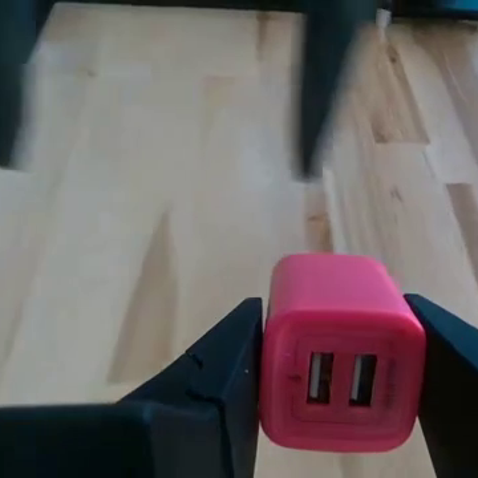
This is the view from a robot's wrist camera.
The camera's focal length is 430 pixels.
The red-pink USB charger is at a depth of 3 inches.
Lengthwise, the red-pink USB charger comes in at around 2 inches.
